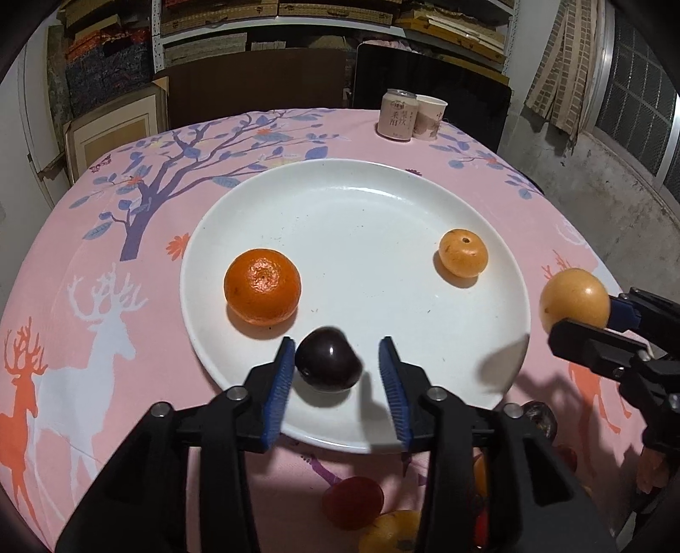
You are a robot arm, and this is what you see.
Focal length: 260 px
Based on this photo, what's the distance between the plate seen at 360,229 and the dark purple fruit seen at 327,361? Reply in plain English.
Roughly 5.8 inches.

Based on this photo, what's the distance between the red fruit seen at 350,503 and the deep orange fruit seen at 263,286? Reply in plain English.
Roughly 4.8 inches.

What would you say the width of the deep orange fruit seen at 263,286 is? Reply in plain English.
1.7 inches

